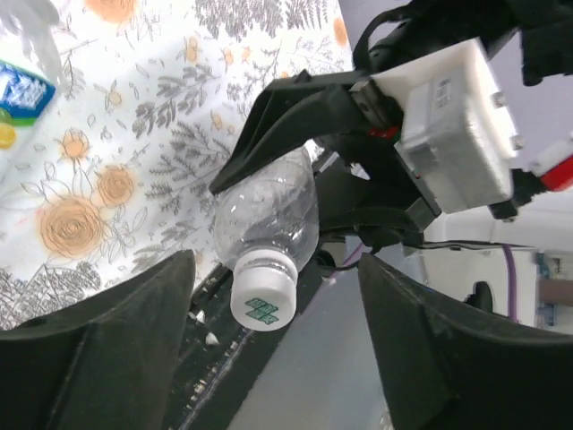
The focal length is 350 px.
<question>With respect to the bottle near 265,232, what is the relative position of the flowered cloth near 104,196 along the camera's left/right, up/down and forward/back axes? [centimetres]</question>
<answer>11.9 cm to the left, 2.3 cm up, 7.4 cm forward.</answer>
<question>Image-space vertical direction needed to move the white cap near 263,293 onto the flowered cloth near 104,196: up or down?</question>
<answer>Up.</answer>
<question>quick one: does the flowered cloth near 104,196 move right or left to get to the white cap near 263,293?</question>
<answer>Right.</answer>
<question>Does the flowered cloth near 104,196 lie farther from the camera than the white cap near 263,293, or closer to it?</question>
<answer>Farther.</answer>
